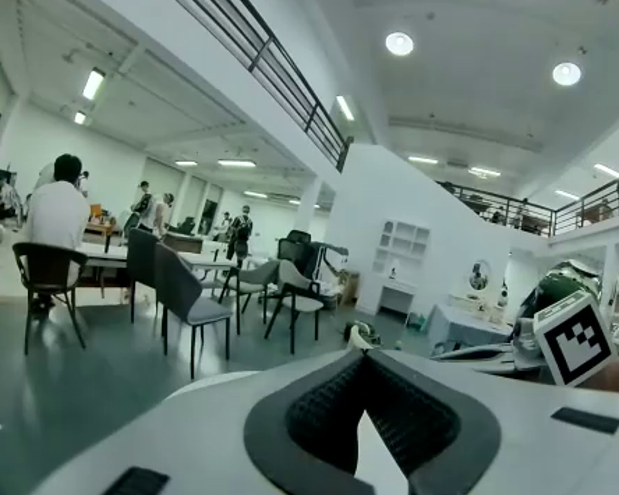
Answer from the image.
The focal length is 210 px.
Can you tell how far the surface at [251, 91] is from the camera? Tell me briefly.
Looks like 2.40 metres.
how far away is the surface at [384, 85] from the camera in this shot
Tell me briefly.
About 4.80 metres.
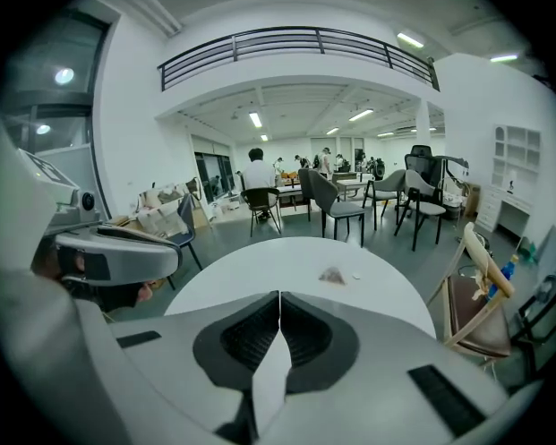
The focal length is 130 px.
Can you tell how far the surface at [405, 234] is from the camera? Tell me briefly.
Looks like 1.38 metres.
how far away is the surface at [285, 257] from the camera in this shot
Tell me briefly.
About 0.36 metres.
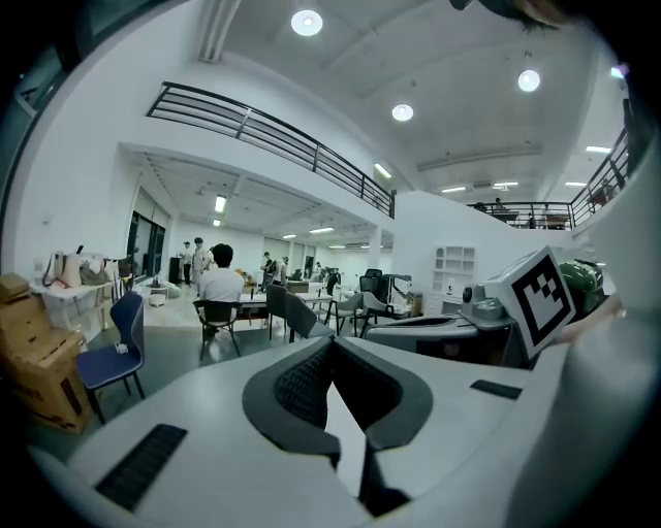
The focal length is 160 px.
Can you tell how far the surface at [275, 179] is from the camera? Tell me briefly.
Looks like 2.31 metres.
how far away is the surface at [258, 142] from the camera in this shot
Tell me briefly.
About 2.24 metres.
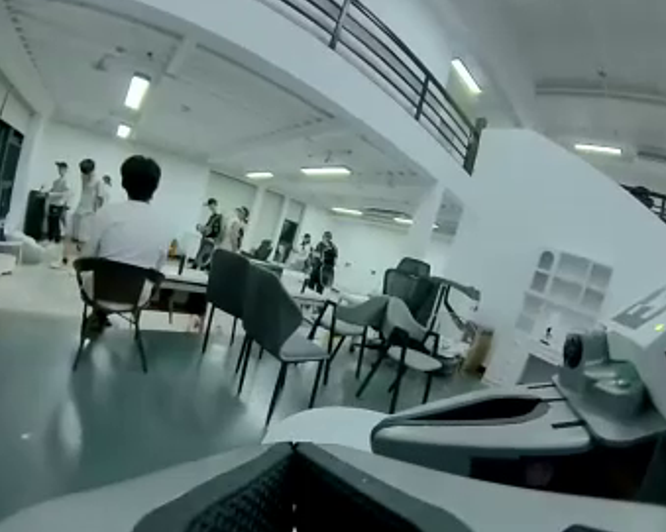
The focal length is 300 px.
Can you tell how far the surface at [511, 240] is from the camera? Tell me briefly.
Looks like 4.03 metres.
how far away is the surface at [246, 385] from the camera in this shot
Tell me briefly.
About 1.81 metres.
